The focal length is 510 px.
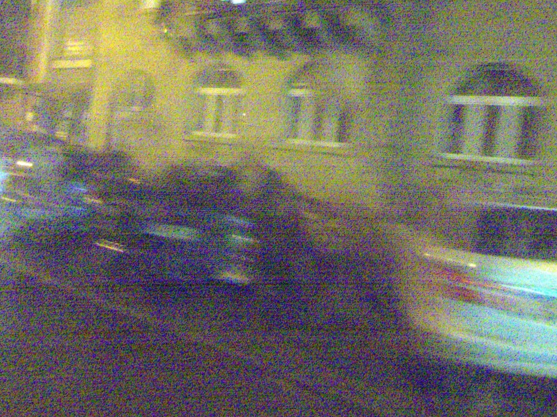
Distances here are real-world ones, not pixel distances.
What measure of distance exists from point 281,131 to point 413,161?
3.45 metres

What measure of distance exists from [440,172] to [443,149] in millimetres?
543

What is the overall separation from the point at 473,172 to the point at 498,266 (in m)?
5.82

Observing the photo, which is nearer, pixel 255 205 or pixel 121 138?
pixel 255 205

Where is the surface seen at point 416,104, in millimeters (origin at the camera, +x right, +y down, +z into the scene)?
(2933, -2109, 10447)

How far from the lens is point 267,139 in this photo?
12.5 metres

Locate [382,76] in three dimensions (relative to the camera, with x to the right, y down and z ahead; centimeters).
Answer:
(220, -270, 1051)

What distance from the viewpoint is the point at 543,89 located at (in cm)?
902

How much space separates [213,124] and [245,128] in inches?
61.5

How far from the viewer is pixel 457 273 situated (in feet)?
11.7

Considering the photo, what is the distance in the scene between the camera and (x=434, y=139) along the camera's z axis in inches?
401

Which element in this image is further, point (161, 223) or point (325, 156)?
point (325, 156)

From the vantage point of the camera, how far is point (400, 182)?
35.0 ft

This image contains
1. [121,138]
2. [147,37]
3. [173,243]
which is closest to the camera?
[173,243]

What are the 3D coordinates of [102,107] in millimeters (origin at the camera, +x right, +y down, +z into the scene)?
(-5751, -3239, 17505)

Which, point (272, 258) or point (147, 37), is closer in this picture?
point (272, 258)

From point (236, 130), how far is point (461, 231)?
10.6 meters

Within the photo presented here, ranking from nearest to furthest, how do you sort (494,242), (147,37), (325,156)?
(494,242)
(325,156)
(147,37)

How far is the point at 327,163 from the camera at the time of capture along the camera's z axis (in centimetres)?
1136

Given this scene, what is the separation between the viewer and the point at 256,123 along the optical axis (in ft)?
41.9

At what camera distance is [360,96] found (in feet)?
35.6

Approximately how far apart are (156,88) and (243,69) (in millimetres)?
4301

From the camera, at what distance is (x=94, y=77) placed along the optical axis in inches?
700
